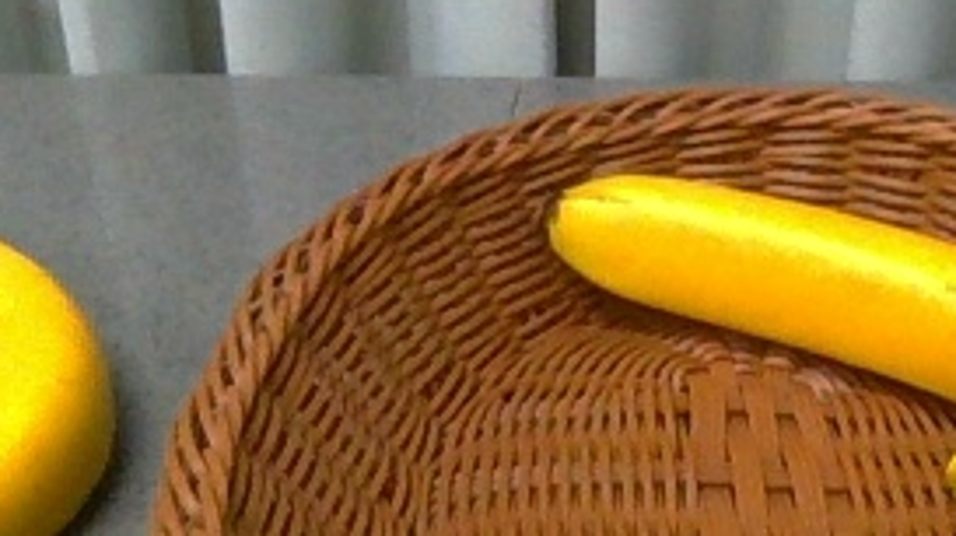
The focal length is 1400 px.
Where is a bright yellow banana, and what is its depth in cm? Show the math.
Location: (908, 306)
Opposite edges: (855, 362), (906, 227)
Span in pixels = √((906 - 855)² + (362 - 227)²) = 144 px
Actual span ≈ 4.0 cm
Distance = focal length × actual span / span in pixels = 1400 × 4.0 / 144 = 38.9 cm
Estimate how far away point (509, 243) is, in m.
0.412
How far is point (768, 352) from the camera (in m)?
0.408
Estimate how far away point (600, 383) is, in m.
0.400
